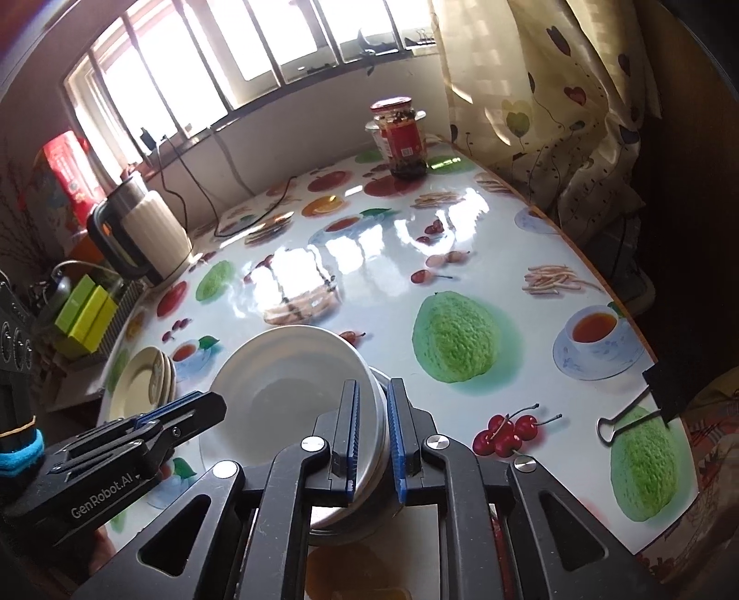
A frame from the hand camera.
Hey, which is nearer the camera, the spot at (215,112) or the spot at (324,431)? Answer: the spot at (324,431)
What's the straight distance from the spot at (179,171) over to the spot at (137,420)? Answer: 70.7 cm
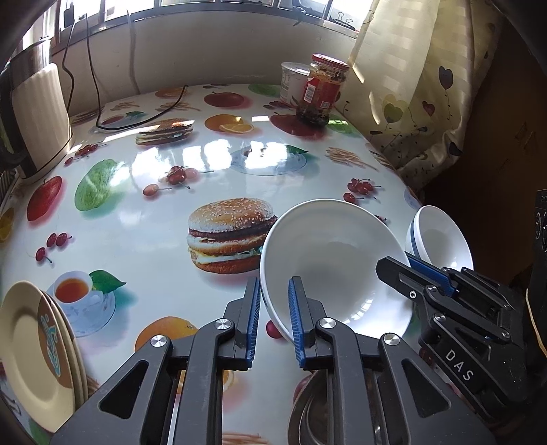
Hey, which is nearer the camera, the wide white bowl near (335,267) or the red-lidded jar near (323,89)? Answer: the wide white bowl
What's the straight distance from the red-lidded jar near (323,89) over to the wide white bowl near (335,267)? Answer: 29.5 cm
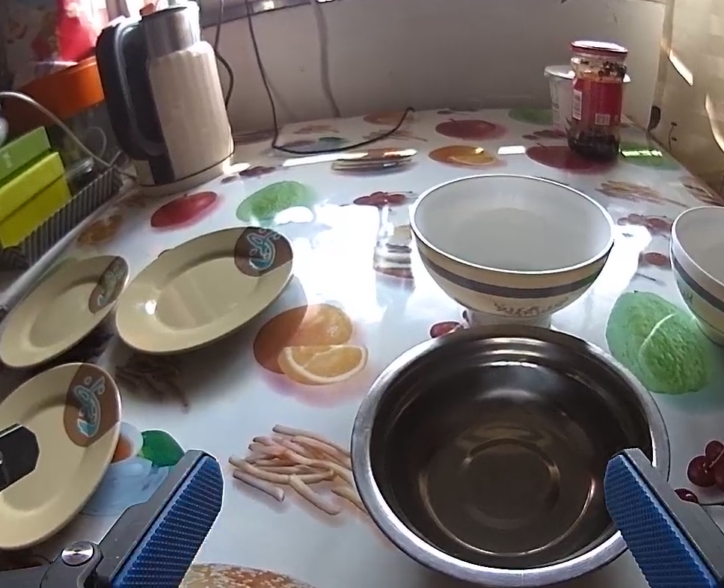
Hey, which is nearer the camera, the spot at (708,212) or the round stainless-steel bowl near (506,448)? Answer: the round stainless-steel bowl near (506,448)
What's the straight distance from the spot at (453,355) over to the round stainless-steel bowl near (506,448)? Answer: 5.2 cm
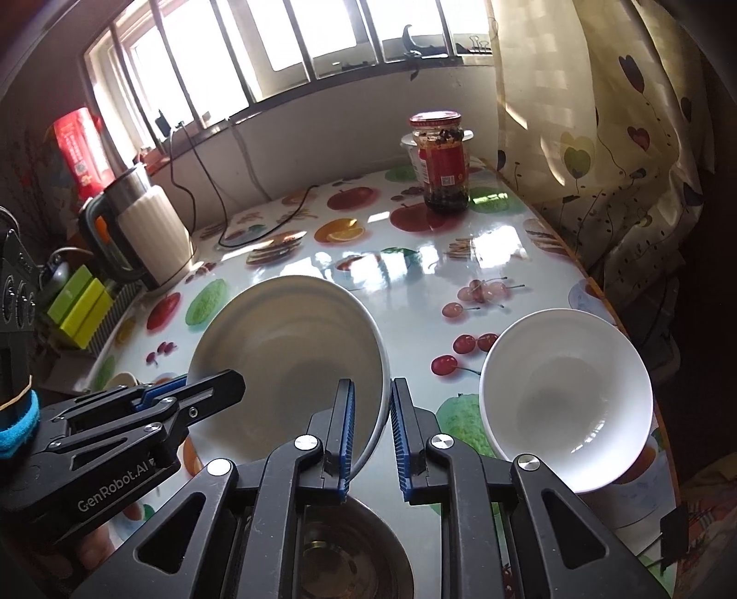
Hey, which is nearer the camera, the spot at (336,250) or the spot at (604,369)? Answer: the spot at (604,369)
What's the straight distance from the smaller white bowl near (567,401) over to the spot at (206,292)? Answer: 45.5 cm
